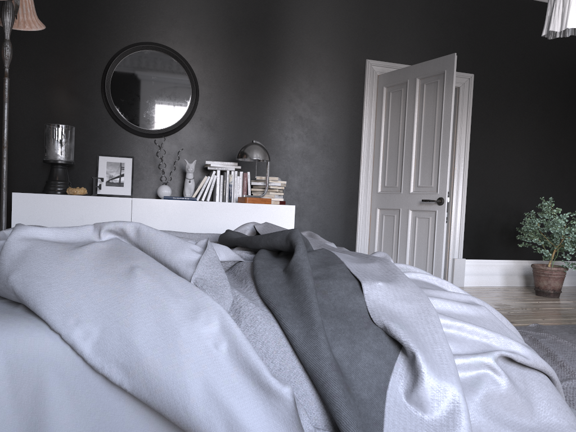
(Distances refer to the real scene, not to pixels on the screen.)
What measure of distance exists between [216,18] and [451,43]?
274 centimetres

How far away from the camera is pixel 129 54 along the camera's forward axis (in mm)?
4799

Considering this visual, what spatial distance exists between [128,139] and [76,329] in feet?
13.0

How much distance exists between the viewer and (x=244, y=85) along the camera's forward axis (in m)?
5.16

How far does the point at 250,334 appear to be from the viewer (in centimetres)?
132

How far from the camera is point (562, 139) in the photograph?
6.34 meters

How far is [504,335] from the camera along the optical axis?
1473 mm

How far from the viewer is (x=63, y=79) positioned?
15.4 feet

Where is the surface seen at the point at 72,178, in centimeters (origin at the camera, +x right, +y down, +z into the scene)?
(-205, -45, 476)

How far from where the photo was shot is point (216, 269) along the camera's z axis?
1478 millimetres

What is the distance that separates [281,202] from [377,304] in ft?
11.7

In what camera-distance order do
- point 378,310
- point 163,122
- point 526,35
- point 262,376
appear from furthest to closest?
point 526,35, point 163,122, point 378,310, point 262,376

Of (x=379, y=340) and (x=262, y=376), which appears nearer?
(x=262, y=376)

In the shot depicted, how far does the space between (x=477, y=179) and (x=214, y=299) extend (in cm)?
533

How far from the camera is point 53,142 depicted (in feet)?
14.5

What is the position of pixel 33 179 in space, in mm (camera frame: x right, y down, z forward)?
(-2378, -432, 4660)

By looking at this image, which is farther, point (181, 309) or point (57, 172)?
point (57, 172)

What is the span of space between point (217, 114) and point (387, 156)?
1.88m

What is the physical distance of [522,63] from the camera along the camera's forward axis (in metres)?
6.10

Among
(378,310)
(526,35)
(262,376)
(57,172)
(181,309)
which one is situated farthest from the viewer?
(526,35)

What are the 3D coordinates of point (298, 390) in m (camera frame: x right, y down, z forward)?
(0.03, 0.41, 1.24)

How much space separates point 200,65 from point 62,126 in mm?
1464

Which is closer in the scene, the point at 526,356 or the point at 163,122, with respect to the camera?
the point at 526,356
